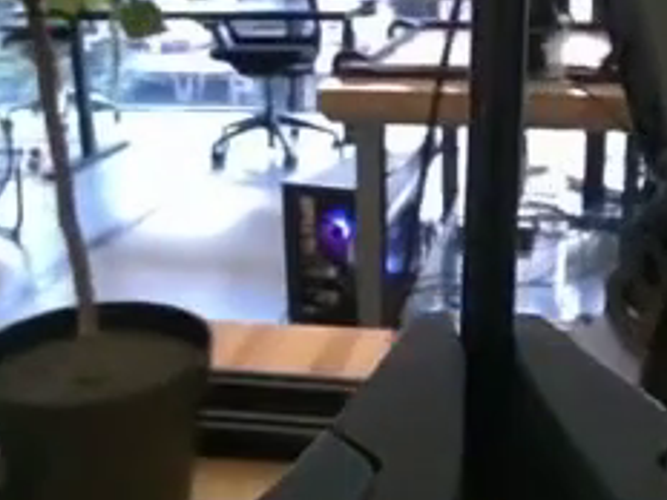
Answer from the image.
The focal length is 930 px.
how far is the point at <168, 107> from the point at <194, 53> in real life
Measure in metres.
about 0.3 m
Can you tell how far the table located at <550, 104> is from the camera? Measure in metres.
about 1.5 m
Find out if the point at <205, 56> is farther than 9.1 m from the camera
no
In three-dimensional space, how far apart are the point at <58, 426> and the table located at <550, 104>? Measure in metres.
about 1.2 m
